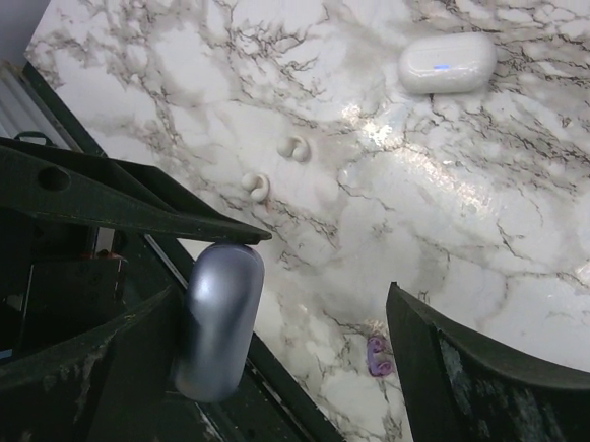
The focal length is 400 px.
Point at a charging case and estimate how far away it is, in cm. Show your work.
Pixel: (453, 63)
Opposite edges: (398, 69), (496, 59)
Size in the image = √((496 − 398)² + (69 − 59)²) = 99 px
True size ≈ 6.6 cm
Distance from the camera = focal length × true size ÷ size in the image = 400 × 6.6 ÷ 99 = 26.7 cm
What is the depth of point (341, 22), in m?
0.34
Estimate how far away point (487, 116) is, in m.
0.28
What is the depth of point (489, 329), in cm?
27.1
